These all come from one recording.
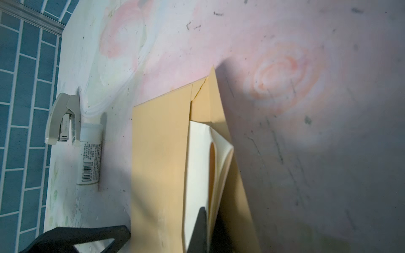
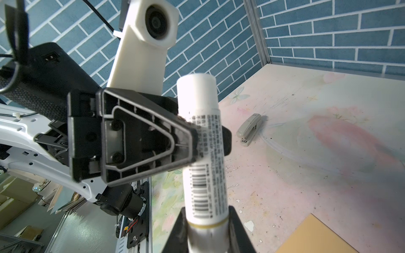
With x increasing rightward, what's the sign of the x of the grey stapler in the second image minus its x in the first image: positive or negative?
positive
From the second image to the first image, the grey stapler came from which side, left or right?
right
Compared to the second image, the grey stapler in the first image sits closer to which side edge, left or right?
left
